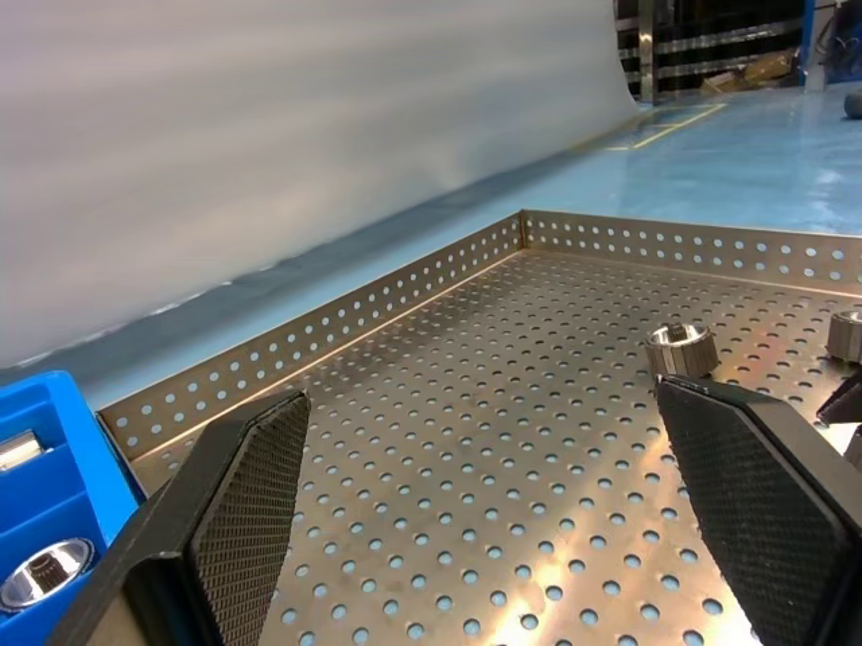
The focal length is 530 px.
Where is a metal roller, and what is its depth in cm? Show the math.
Pixel: (680, 349)
Opposite edges: (647, 349), (715, 349)
Span in pixels = 715 - 647 = 68 px
Real span ~ 3.5 cm
Distance = focal length * real span / span in pixels = 530 * 3.5 / 68 = 27.3 cm
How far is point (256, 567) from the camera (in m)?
0.075
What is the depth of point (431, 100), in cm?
70.7
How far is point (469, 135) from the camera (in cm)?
77.2
